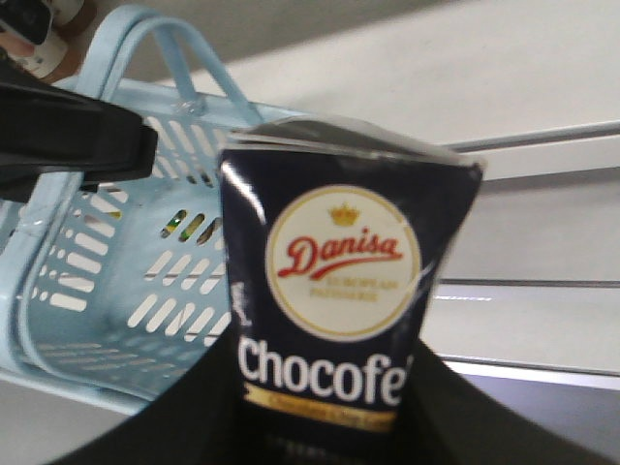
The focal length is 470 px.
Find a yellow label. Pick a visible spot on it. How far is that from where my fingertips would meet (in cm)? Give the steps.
Where the fingertips would meet: at (313, 336), depth ≈ 12.0 cm
Yellow label: at (360, 418), depth ≈ 7.7 cm
Forward = object depth - fingertip depth = 7.7 - 12.0 = -4.3 cm
Right of the fingertips ≈ 0.8 cm
Down from the fingertips ≈ 0.2 cm
Total distance = √(forward² + right² + down²) = √((-4.3)² + 0.8² + 0.2²) = 4.4 cm
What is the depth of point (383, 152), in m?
0.072
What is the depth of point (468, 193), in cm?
7.2
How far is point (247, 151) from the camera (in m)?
0.073
